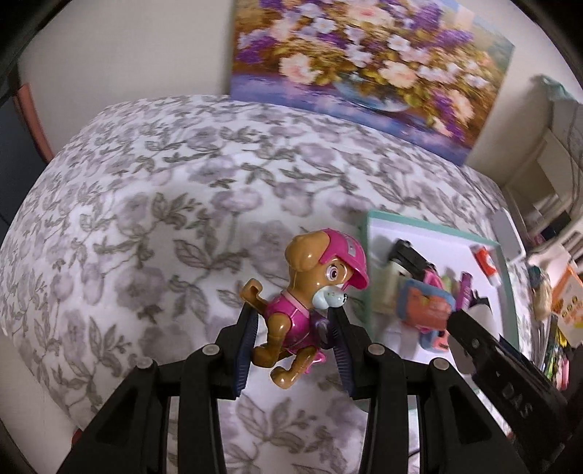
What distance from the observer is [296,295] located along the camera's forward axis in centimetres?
10.1

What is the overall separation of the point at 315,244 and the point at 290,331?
0.135 feet

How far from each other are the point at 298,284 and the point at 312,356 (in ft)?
0.114

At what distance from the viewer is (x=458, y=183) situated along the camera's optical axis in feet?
1.217

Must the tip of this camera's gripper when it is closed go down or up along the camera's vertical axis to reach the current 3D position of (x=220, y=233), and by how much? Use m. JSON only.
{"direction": "up", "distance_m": 0.055}

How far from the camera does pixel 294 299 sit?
10.0 cm

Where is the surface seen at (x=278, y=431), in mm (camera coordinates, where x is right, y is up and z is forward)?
(-11, -173, 162)

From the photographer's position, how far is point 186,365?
0.209 ft

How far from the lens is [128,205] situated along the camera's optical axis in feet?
0.851

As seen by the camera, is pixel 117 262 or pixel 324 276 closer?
pixel 324 276

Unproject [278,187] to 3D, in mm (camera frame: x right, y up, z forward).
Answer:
(-16, 85, 297)

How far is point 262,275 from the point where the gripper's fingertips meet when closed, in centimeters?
11.1

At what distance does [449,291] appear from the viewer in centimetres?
23.1

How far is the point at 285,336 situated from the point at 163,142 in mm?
411

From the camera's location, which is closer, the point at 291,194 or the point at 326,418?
the point at 326,418

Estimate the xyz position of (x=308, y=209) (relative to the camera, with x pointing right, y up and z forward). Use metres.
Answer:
(0.024, 0.052, 0.285)

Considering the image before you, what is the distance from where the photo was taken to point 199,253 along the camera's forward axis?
241 millimetres

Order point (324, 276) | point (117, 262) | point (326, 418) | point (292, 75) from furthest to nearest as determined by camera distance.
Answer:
point (292, 75) > point (117, 262) > point (326, 418) > point (324, 276)

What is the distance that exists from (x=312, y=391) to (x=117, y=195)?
0.377 m

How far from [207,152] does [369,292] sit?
0.312 m

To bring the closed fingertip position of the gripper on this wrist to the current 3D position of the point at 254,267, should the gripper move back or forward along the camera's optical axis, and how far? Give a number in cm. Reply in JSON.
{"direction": "forward", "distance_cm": 11.0}

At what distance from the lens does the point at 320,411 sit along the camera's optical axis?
17.6cm

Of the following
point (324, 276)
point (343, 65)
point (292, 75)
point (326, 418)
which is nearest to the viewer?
point (324, 276)

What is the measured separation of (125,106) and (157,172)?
0.425 metres

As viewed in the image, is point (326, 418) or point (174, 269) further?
point (174, 269)

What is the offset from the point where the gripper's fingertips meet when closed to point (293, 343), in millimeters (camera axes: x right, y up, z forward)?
(2, -8, -33)

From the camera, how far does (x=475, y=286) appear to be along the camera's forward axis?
255 mm
